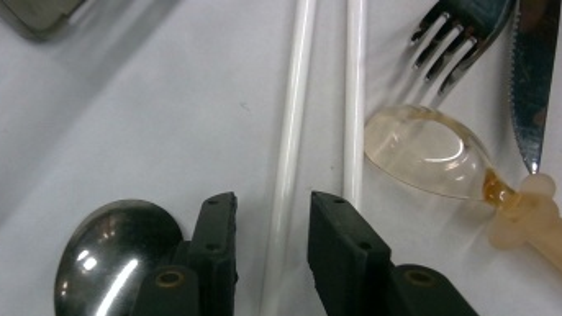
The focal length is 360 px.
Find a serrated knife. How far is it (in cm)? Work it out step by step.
Pixel: (526, 81)
Endpoints: (510, 82), (549, 87)
Span in pixels = sqrt((549 - 510)^2 + (87 - 82)^2) = 39 px
Physical span: about 1.3 cm
Depth = focal length * physical span / span in pixels = 360 * 1.3 / 39 = 12.0 cm
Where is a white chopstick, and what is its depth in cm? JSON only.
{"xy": [289, 128], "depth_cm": 12.1}
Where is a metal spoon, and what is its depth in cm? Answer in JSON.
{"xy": [126, 234], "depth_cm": 11.0}
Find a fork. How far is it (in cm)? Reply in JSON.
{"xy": [474, 17], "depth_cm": 12.5}
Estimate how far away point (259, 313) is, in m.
0.11
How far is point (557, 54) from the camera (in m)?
0.13
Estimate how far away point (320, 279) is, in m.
0.09
